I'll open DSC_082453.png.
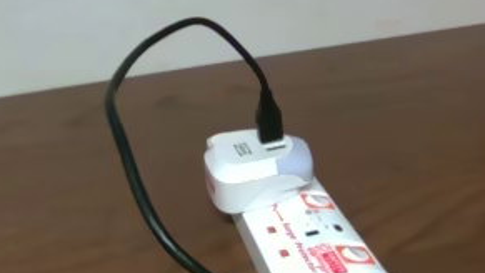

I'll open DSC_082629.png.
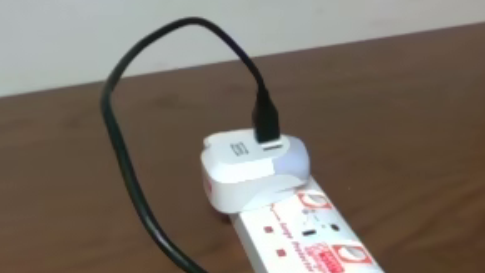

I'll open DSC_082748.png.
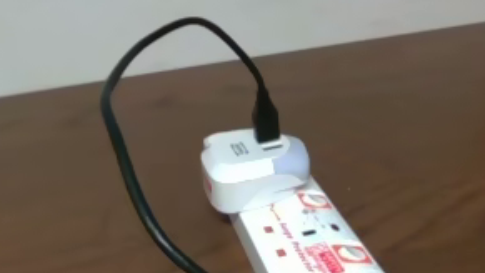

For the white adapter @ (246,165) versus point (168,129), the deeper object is point (168,129).
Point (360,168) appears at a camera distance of 44 centimetres.
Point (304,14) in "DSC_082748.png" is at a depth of 64 centimetres.
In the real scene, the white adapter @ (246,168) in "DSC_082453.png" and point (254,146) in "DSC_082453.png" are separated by 2 centimetres, point to point.
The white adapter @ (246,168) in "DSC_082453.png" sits 34 centimetres from the camera.
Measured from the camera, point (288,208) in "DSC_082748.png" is 34 centimetres away.
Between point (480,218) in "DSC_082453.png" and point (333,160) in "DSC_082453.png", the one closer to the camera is point (480,218) in "DSC_082453.png".
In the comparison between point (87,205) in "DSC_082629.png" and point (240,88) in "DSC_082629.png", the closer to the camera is point (87,205) in "DSC_082629.png".
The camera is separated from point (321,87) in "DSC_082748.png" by 57 centimetres.
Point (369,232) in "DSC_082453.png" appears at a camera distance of 37 centimetres.
